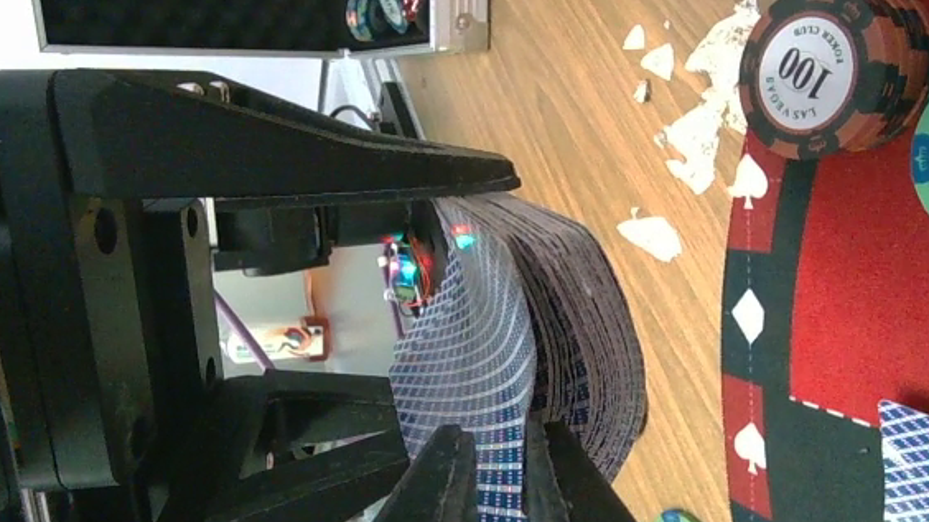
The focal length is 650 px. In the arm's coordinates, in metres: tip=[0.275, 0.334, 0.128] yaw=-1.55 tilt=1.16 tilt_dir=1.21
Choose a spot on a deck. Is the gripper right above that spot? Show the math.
Deck: at (595, 333)
Spot straight below the gripper: (620, 431)
Gap right in the image: about -0.002 m
Gap up in the image: about 0.016 m
Image right, in the arm's axes = (cos(yaw), sin(yaw)) = (cos(-1.55), sin(-1.55)) = (0.021, -1.000)
Image up, in the arm's axes = (-sin(yaw), cos(yaw)) = (1.000, 0.021)
Move = gap right * image right + gap up * image up = -0.002 * (0.021, -1.000) + 0.016 * (1.000, 0.021) = (0.016, 0.002) m
Target = tip + move = (0.275, 0.334) + (0.016, 0.002) = (0.291, 0.336) m
Length of the move = sqrt(0.016^2 + 0.002^2) = 0.016 m
Lined up (within 0.02 m)? 0.016 < 0.02, so yes
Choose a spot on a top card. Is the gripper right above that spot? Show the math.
Top card: at (504, 498)
Spot straight below the gripper: (620, 431)
Gap right in the image: about -0.005 m
Gap up in the image: about -0.009 m
Image right, in the arm's axes = (cos(yaw), sin(yaw)) = (cos(-1.55), sin(-1.55)) = (0.021, -1.000)
Image up, in the arm's axes = (-sin(yaw), cos(yaw)) = (1.000, 0.021)
Move = gap right * image right + gap up * image up = -0.005 * (0.021, -1.000) + (-0.009) * (1.000, 0.021) = (-0.009, 0.005) m
Target = tip + move = (0.275, 0.334) + (-0.009, 0.005) = (0.266, 0.339) m
Length of the move = sqrt((-0.009)^2 + 0.005^2) = 0.010 m
Lined up (within 0.02 m)? 0.010 < 0.02, so yes
